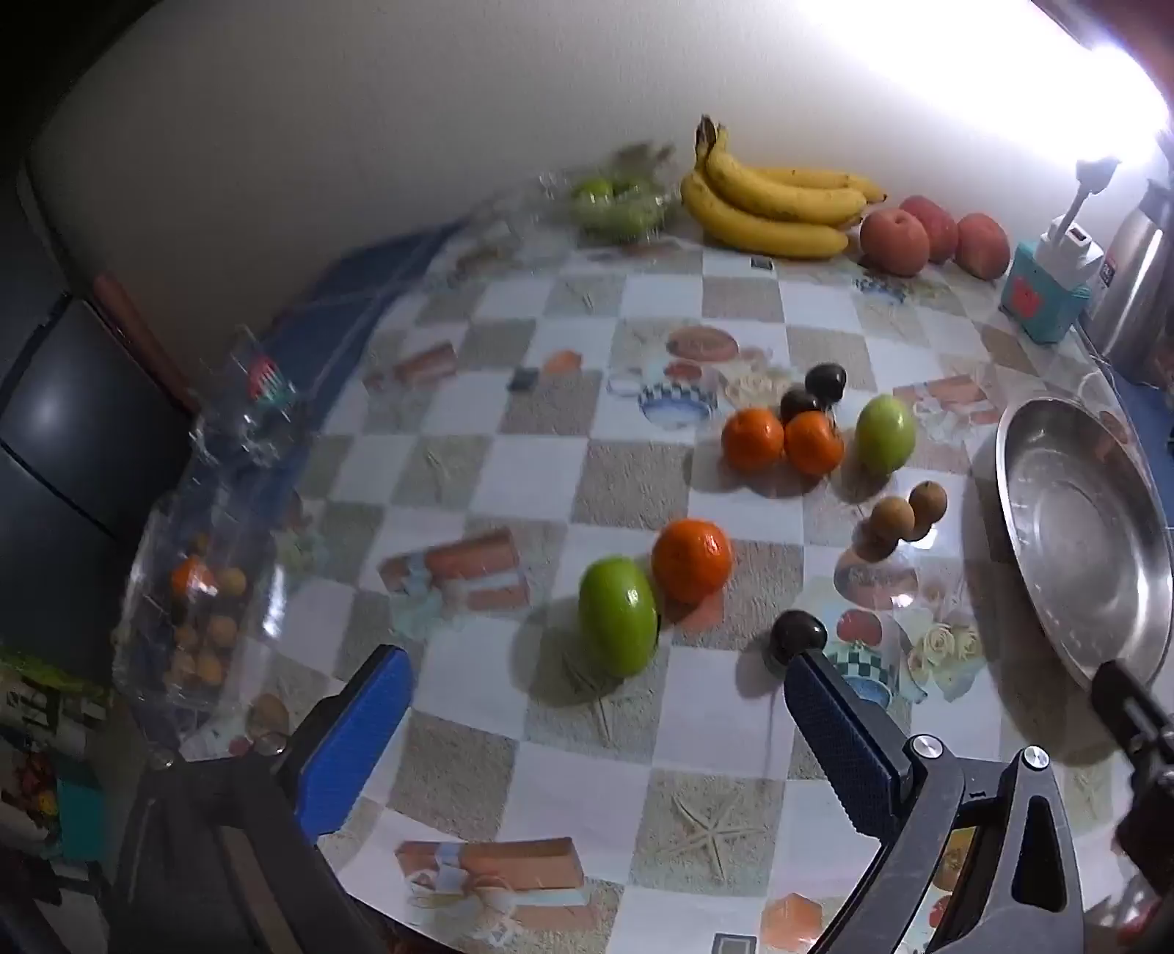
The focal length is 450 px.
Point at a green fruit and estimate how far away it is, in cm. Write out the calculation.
Position in the image: (617, 607)
Opposite edges: (605, 558), (631, 675)
Size in pixels = √((631 - 605)² + (675 - 558)²) = 120 px
Physical size ≈ 5.7 cm
Depth = focal length × physical size / size in pixels = 450 × 5.7 / 120 = 21.4 cm
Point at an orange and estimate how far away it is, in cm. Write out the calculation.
Position in the image: (690, 555)
Opposite edges: (657, 581), (725, 535)
Size in pixels = √((725 - 657)² + (581 - 535)²) = 82 px
Physical size ≈ 3.9 cm
Depth = focal length × physical size / size in pixels = 450 × 3.9 / 82 = 21.4 cm
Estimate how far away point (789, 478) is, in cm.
24.9
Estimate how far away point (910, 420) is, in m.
0.222
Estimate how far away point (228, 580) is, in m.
0.268
